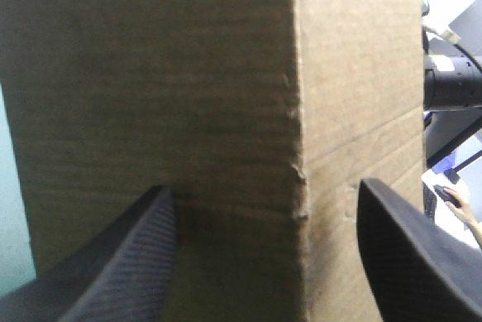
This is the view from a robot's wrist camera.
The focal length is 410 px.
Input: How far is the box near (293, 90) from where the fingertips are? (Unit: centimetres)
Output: 4.1 cm.
